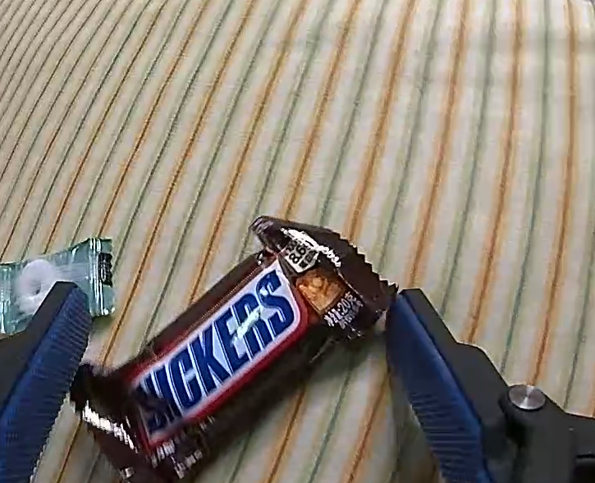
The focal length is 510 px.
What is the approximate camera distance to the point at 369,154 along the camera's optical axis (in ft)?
0.474

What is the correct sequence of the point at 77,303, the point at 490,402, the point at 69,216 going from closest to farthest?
the point at 490,402 < the point at 77,303 < the point at 69,216

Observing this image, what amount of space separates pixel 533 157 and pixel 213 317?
0.098 metres

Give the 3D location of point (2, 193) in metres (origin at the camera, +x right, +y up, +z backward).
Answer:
(-0.112, 0.016, -0.169)

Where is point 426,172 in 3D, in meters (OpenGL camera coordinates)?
(0.037, 0.019, -0.139)

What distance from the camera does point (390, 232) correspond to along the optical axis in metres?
0.136

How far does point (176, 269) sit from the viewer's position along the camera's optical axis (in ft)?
0.475

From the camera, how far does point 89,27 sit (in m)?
0.188

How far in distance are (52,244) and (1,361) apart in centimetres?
8.4

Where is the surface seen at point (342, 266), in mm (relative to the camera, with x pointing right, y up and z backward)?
(11, -6, -123)

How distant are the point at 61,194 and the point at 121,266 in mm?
39

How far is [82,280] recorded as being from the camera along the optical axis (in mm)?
144

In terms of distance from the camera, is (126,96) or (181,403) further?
(126,96)

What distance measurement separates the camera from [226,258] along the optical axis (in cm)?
14.3

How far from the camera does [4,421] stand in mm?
67

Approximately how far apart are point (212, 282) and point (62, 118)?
93 millimetres

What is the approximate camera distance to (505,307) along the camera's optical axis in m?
0.123

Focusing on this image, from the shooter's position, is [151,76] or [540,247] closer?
[540,247]

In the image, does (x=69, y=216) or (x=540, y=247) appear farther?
(x=69, y=216)

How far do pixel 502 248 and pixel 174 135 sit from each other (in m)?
0.108

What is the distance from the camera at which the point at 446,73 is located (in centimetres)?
14.7

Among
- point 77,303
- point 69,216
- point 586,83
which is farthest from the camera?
point 69,216
